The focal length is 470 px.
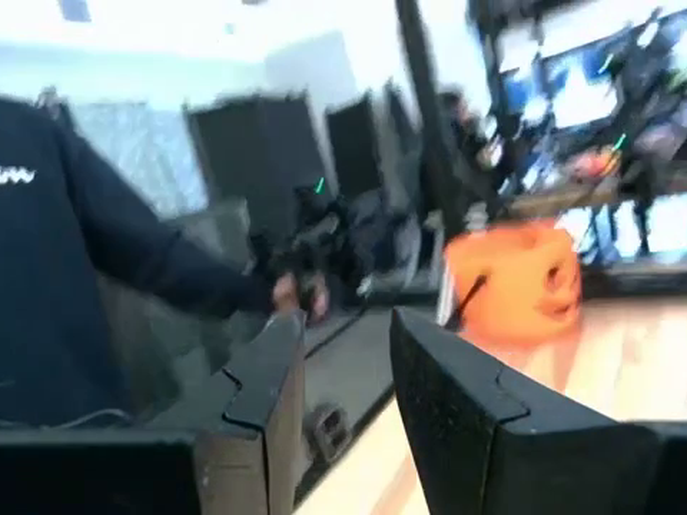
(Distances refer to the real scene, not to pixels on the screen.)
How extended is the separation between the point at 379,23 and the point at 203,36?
53.51 inches

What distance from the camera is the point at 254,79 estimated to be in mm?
3536

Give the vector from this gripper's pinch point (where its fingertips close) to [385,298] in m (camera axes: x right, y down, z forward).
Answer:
(0.080, 0.064, 0.843)

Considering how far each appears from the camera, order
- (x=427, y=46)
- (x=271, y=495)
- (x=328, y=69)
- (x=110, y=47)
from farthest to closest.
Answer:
(x=328, y=69)
(x=110, y=47)
(x=427, y=46)
(x=271, y=495)

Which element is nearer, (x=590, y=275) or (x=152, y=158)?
(x=590, y=275)

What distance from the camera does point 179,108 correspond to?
2549 millimetres

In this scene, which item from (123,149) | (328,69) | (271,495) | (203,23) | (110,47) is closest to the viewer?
(271,495)

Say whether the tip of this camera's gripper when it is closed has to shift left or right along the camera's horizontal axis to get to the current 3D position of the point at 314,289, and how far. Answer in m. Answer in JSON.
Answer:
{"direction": "left", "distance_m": 0.059}

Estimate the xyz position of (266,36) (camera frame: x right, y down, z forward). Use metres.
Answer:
(-0.613, -1.756, 3.654)

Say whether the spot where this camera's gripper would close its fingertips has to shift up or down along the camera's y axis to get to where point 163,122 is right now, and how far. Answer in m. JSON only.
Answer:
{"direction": "up", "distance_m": 0.732}

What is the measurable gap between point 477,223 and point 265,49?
3399 millimetres

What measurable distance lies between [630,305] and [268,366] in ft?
2.439

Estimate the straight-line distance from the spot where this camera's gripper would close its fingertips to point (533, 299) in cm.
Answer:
55.3

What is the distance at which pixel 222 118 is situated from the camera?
2.858m

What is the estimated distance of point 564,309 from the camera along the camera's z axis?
0.626m

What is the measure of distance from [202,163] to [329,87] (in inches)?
59.66

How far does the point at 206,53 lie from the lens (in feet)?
10.373

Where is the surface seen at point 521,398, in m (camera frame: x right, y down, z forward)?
(0.025, 0.020, 0.067)

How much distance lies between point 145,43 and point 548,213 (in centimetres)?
251.4

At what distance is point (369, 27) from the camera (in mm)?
3628

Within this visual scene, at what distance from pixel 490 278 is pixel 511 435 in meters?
0.583

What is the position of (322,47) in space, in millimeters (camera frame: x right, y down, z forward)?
(-171, -1661, 3680)

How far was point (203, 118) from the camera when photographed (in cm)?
273.3

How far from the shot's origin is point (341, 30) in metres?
3.639

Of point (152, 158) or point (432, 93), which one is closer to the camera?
point (432, 93)

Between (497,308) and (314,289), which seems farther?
(314,289)

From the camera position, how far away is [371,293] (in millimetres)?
984
